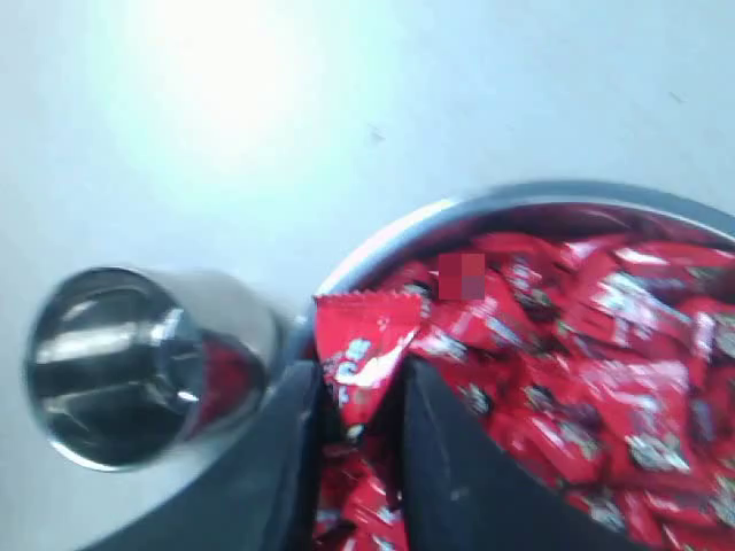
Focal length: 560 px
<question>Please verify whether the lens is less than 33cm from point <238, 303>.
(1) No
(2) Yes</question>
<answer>(2)</answer>
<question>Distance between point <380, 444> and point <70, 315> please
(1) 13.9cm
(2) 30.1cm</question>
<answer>(1)</answer>
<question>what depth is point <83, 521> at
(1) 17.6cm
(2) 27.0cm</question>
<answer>(2)</answer>
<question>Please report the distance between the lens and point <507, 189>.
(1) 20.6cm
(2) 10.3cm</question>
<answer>(1)</answer>
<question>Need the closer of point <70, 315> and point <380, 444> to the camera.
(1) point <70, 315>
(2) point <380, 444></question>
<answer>(2)</answer>
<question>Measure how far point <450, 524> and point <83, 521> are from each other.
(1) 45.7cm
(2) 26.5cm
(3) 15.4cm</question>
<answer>(2)</answer>
